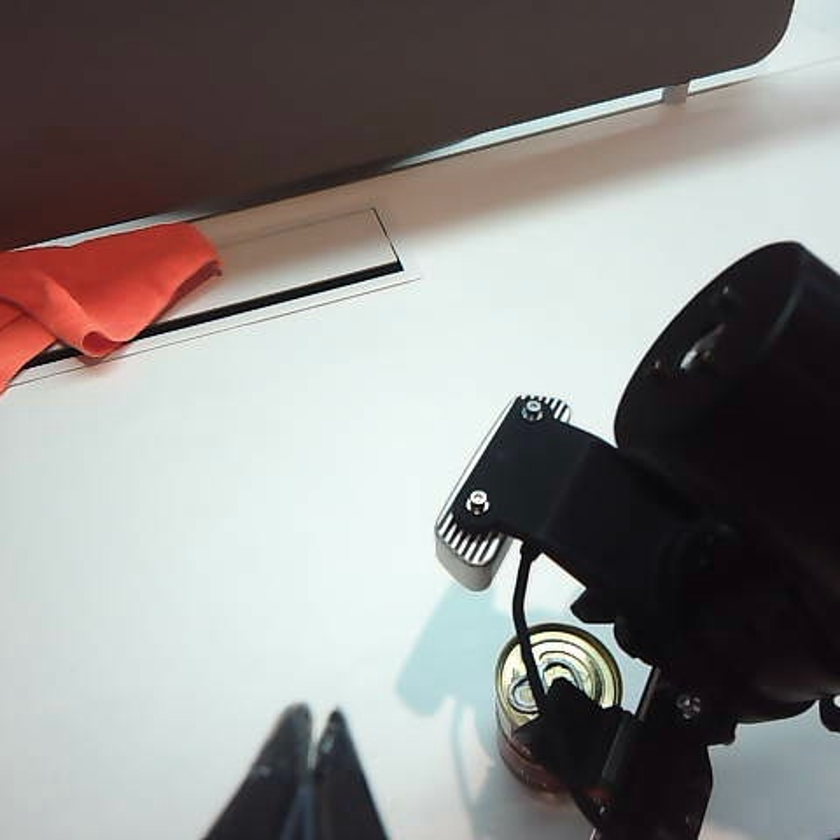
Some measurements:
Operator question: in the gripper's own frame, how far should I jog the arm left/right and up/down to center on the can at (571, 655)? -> 8.7 cm right and 18.4 cm down
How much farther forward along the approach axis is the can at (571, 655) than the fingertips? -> about 19.7 cm
